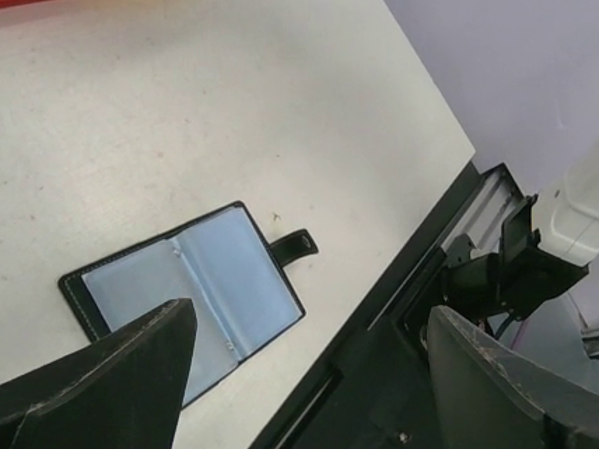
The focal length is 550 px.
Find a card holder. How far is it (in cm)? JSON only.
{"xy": [216, 260], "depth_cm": 38.4}
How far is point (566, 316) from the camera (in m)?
0.809
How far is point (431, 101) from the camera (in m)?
0.735
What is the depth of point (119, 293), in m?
0.330
